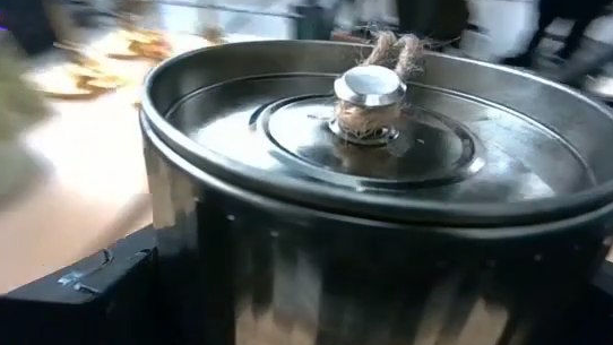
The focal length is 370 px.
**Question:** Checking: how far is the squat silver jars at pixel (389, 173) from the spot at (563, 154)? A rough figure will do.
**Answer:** 4 cm

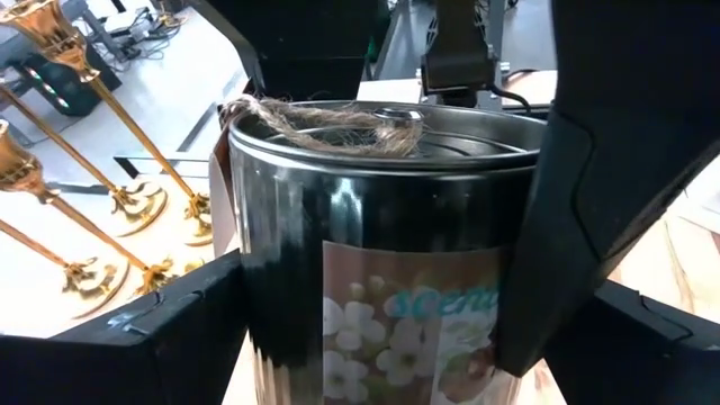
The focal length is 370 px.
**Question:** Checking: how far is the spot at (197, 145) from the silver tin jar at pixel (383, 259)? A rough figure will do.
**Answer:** 216 cm

